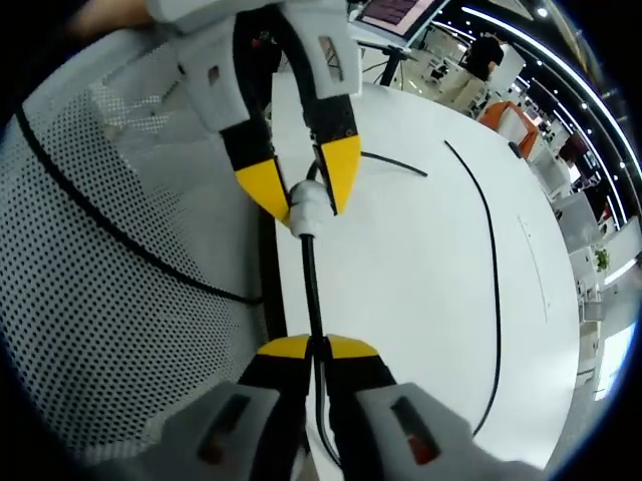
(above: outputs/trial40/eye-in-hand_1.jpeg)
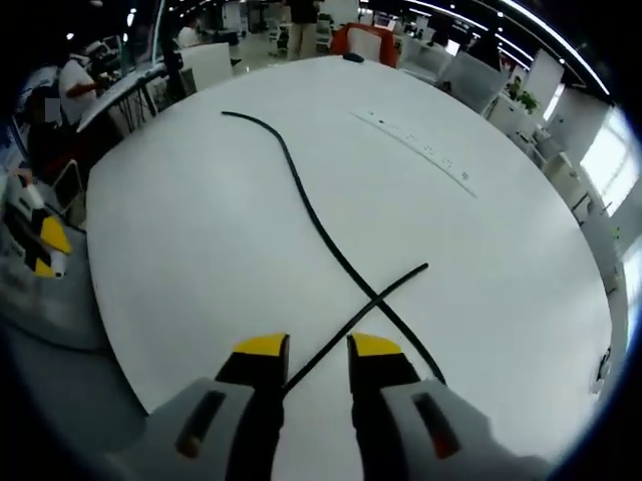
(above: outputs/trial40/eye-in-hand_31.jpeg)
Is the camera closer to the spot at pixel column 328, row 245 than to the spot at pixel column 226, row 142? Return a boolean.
True
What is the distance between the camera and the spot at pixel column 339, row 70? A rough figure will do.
555 millimeters
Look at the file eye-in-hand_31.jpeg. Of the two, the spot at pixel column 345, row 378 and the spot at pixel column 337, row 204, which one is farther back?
The spot at pixel column 337, row 204
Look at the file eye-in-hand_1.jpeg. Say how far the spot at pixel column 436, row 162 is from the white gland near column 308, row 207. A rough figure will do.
355 millimeters
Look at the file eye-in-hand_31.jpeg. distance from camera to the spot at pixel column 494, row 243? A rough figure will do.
257 millimeters
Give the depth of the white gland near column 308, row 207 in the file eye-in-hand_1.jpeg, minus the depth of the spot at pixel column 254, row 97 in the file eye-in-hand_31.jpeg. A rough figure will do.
-303 millimeters
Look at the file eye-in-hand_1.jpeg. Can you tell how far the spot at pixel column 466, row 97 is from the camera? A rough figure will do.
1874 millimeters
